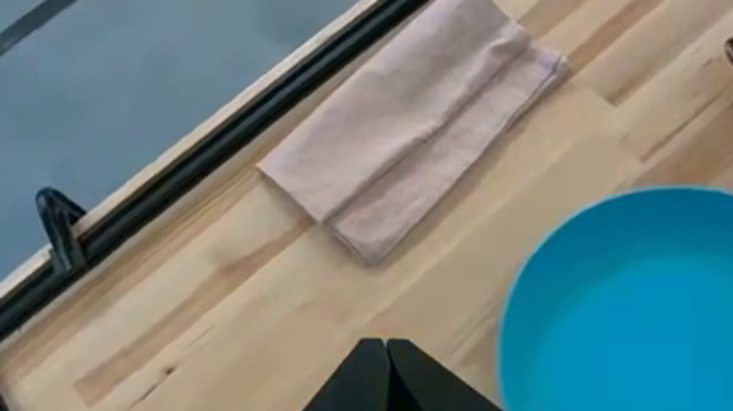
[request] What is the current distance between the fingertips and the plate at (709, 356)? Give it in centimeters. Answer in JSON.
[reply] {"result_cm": 38.9}
